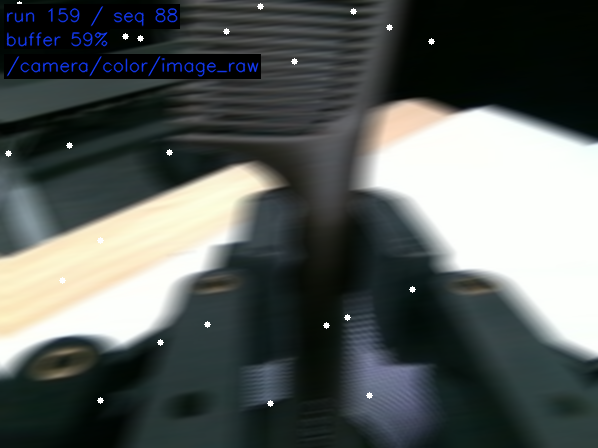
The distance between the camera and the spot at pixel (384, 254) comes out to 85 millimetres.
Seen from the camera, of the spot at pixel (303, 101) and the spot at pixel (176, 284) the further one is the spot at pixel (176, 284).
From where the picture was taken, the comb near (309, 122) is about 100 millimetres away.
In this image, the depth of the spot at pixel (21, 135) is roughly 1616 millimetres.
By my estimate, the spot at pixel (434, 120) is 497 millimetres from the camera.
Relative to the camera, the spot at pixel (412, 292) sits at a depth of 81 millimetres.
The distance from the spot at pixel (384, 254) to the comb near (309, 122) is 38 millimetres.
